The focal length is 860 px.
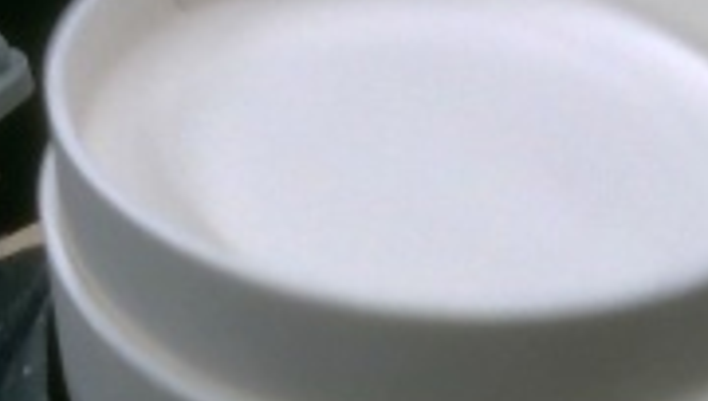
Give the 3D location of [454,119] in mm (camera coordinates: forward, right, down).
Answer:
(74, 8, -7)

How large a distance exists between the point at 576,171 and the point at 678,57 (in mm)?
20

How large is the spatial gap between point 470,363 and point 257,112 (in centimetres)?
3.2

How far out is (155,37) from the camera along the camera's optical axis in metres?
0.081

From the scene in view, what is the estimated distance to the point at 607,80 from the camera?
0.078 metres

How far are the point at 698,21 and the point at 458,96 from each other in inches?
0.98

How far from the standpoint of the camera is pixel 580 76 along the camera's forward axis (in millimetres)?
78

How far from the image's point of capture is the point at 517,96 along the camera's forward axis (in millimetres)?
76

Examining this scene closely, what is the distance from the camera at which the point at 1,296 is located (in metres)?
0.080

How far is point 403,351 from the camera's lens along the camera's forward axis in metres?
0.051

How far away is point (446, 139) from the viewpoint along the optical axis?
0.235 feet

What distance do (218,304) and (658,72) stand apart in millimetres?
48

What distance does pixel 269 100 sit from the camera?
0.247 feet

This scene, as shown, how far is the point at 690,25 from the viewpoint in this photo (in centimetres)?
8.2

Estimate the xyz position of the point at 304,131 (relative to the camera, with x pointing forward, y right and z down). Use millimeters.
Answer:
(72, -4, -6)

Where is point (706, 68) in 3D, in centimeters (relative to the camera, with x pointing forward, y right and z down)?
(7.8, 3.2, -1.2)

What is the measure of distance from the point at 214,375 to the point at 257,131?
0.024 m
